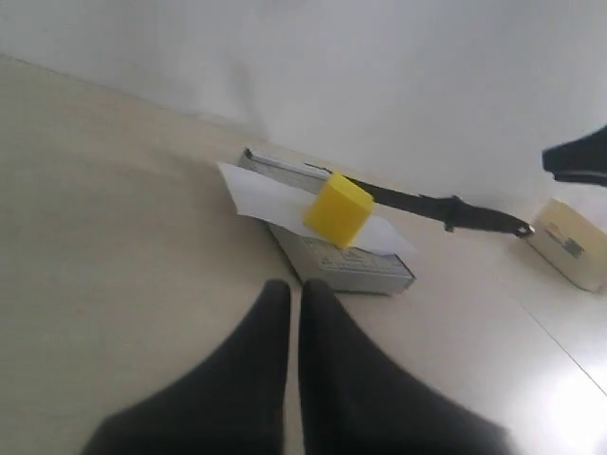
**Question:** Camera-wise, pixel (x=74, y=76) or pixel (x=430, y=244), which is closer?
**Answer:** Pixel (x=74, y=76).

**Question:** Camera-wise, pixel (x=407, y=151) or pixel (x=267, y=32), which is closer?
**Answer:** Pixel (x=267, y=32).

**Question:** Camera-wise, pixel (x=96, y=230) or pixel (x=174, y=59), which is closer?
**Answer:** Pixel (x=96, y=230).

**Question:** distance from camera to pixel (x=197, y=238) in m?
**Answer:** 0.487 m.

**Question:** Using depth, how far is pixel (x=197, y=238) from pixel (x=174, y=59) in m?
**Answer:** 0.309 m.

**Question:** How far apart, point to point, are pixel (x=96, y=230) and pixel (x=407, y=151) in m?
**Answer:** 0.753 m.

